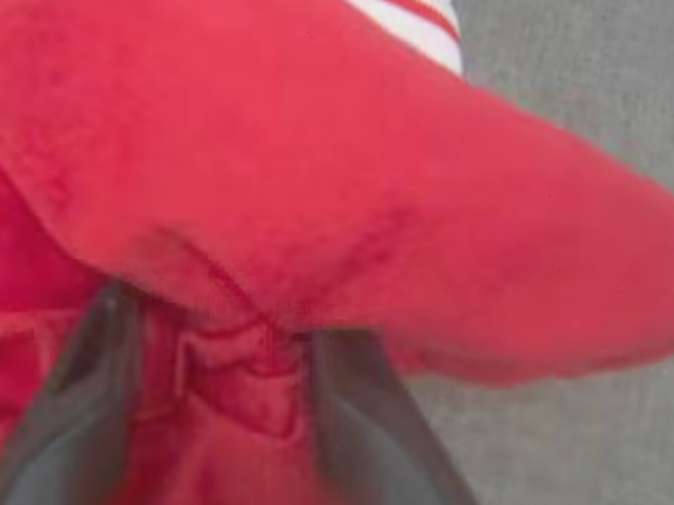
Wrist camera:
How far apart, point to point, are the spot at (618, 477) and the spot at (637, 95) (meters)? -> It's about 0.106 meters.
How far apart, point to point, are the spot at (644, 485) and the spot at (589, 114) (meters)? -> It's about 0.095 meters.
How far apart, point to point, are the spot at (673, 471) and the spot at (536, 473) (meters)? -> It's about 0.033 meters.
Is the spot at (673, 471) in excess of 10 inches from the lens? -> No.
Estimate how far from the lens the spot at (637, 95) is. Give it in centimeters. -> That's 19.5 centimeters.
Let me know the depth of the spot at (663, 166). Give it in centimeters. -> I'd say 18.7 centimeters.
